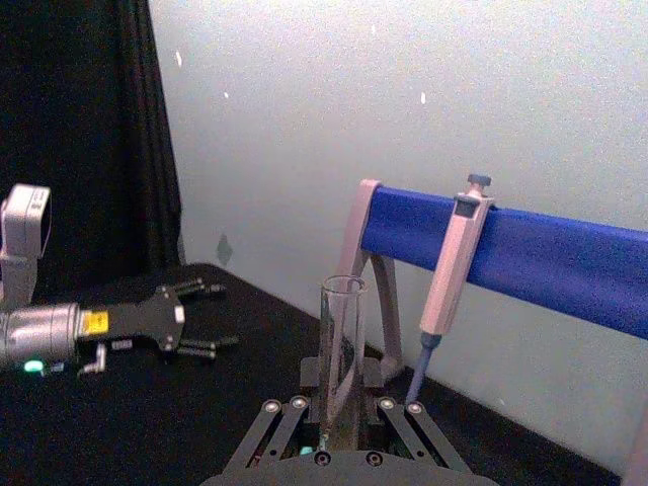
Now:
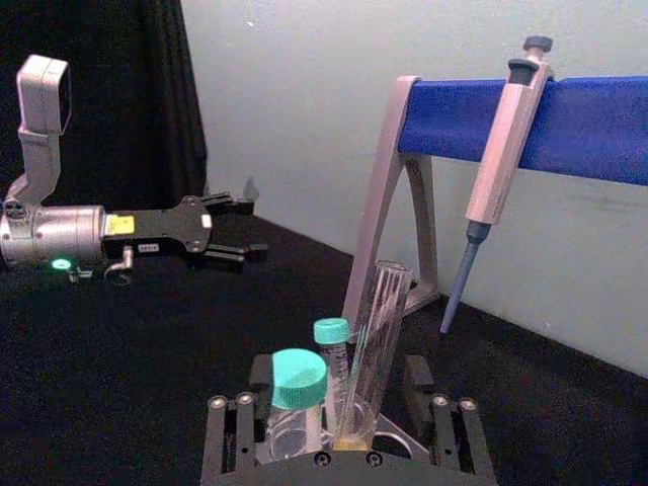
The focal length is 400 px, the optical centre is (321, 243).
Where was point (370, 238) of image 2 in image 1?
hidden
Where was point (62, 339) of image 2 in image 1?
[28, 428]
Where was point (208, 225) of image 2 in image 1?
[180, 318]
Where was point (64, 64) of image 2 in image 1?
[46, 192]
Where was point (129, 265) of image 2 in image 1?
[102, 366]
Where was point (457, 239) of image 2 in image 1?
[419, 317]
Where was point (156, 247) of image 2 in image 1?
[129, 343]
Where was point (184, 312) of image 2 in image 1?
[156, 392]
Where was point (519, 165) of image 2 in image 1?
[467, 280]
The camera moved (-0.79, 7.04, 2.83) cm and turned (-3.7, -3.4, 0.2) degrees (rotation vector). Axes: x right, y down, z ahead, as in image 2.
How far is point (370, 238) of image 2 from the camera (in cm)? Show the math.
Match in image 1: hidden, so can't triangulate
Estimated depth ≈ 41.2 cm
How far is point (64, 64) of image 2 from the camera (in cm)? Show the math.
Match in image 1: (46, 192)
Lens distortion: small
Corrected for the turn = (46, 192) rotated by (3.7, 3.4, -0.2) degrees = (77, 169)
Parallax in y = 169 − 64 = 105 px
Pixels from centre = 169 − 243 = -74 px
Depth = (focal length × move down − pixels from centre × move ahead) ÷ parallax = (400 × 7.04 − (-74) × 2.83) ÷ 105 = (2816 − (-209.42)) ÷ 105 = 3025.42 ÷ 105 = 28.8 cm
